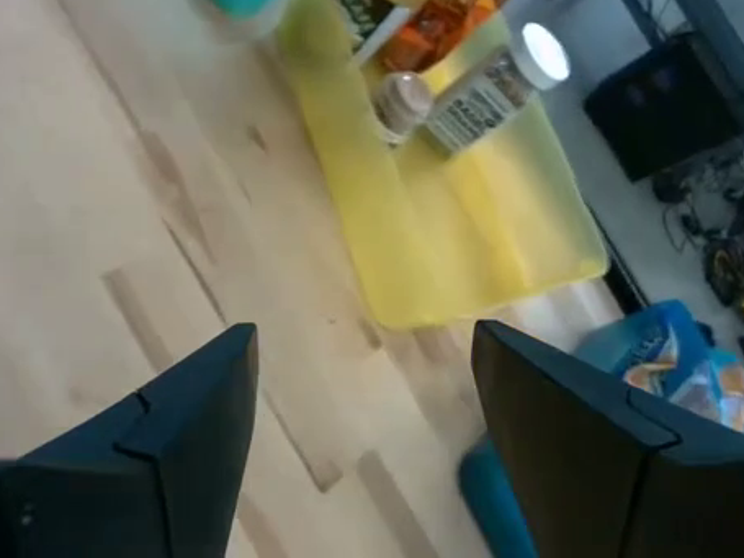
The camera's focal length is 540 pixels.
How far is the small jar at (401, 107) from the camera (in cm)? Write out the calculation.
Real span ≈ 3.6 cm
Edges: (380, 86), (419, 125)
Apparent span = √((419 − 380)² + (125 − 86)²) = 55 px
Distance from the camera = focal length × real span / apparent span = 540 × 3.6 / 55 = 35.3 cm
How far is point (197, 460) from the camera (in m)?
0.069
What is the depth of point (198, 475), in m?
0.070
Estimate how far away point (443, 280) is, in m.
0.389
